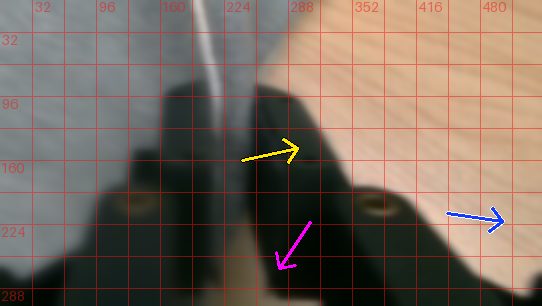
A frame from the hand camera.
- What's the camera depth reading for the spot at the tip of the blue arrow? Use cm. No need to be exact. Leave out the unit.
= 13
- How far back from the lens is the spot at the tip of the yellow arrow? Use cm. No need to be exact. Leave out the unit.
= 8
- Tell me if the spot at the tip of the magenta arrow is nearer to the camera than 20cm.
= yes
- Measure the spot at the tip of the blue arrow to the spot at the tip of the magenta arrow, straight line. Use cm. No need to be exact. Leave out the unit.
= 7
